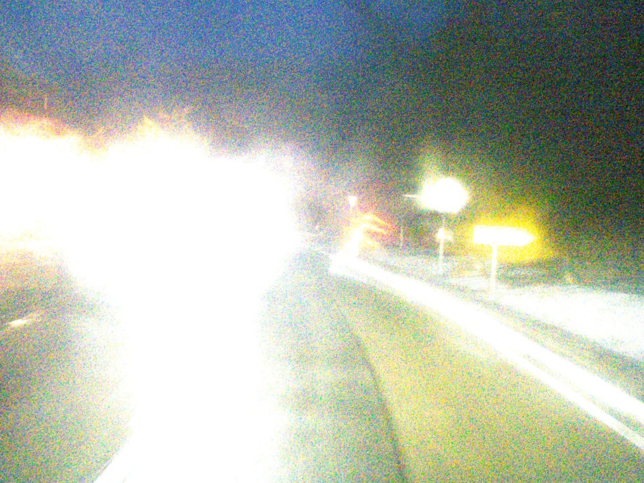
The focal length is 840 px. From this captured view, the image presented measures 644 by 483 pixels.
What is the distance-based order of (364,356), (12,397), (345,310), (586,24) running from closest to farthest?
(12,397), (364,356), (345,310), (586,24)

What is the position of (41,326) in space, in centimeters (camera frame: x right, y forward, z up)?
(-412, 1253, -119)

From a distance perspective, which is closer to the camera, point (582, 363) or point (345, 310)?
point (582, 363)

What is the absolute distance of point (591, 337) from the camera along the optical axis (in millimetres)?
11553

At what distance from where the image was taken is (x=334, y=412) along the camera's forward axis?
22.8ft

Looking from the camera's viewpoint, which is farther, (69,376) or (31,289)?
(31,289)

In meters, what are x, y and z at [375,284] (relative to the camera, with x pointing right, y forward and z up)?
(1.28, 20.02, -0.98)

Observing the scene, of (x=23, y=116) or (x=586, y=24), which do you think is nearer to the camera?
(x=586, y=24)

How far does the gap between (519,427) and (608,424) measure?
762 millimetres

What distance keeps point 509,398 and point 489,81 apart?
64.2ft

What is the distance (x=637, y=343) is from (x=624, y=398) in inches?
147

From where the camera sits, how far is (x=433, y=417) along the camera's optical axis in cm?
662

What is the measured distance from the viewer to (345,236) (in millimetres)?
33265

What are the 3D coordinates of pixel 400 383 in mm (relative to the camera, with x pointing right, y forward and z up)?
(775, 8194, -1329)

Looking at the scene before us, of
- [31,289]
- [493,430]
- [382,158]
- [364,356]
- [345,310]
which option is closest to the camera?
[493,430]

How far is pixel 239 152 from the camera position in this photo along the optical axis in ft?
252

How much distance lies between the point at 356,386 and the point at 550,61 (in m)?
17.5

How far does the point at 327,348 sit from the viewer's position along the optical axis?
1017cm

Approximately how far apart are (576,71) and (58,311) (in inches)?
505

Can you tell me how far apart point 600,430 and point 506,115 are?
772 inches

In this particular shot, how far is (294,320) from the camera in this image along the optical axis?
13.2 m

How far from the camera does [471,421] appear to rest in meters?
6.61

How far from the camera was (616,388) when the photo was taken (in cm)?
752
